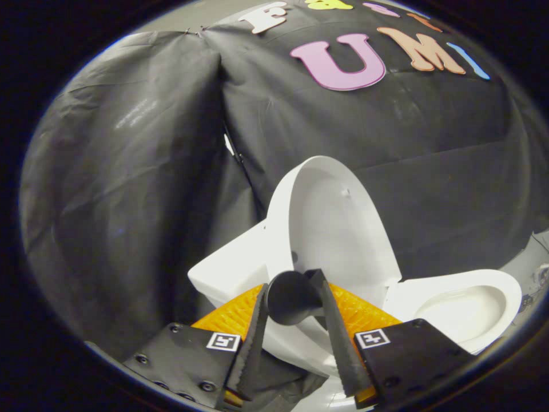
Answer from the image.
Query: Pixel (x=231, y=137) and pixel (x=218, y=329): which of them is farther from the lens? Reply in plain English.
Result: I think pixel (x=231, y=137).
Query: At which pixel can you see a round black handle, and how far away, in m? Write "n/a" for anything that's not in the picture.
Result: (x=293, y=300), 0.11 m
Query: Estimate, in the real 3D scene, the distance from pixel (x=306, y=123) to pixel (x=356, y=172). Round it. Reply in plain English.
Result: Best guess: 0.24 m.
